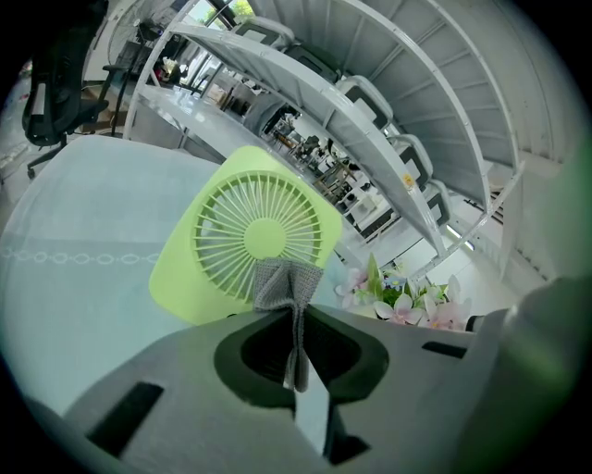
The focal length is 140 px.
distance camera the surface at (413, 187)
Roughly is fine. 44 cm
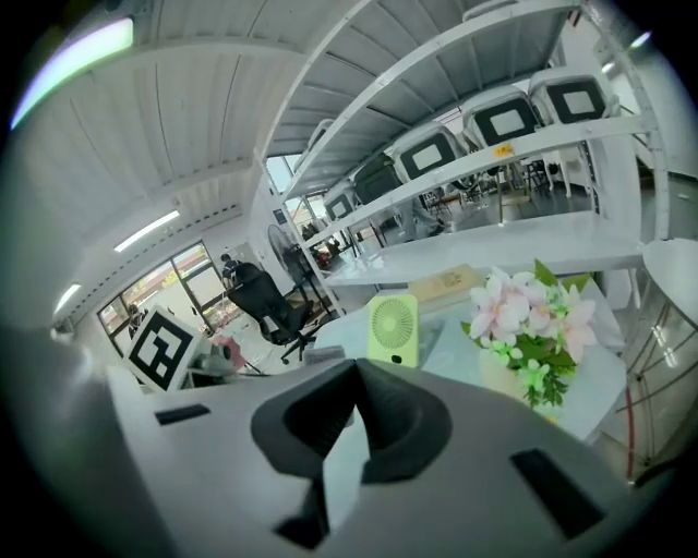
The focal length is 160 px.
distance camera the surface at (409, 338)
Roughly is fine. 32 cm
